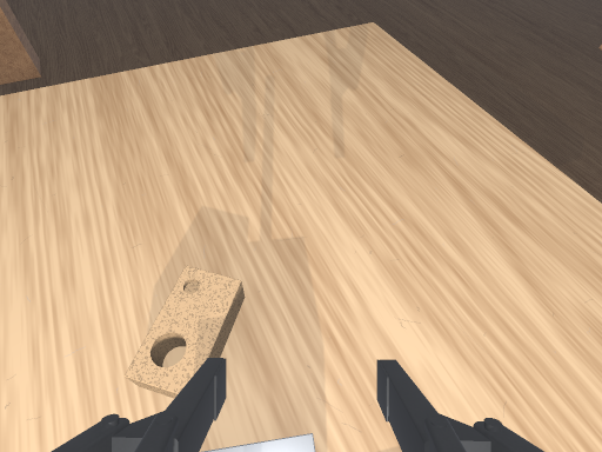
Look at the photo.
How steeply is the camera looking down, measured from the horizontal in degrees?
54
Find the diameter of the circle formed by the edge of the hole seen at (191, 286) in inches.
0.4
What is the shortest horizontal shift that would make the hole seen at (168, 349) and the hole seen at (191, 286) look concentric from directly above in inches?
1.7
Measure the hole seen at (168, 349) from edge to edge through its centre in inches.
0.8
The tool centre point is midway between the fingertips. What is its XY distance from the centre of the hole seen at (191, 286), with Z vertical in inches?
3.9
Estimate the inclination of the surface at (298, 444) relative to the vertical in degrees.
90
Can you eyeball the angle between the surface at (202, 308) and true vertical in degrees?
90
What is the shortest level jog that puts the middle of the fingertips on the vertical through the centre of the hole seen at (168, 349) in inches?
3.2
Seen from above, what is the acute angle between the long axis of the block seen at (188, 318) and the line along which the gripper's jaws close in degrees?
75
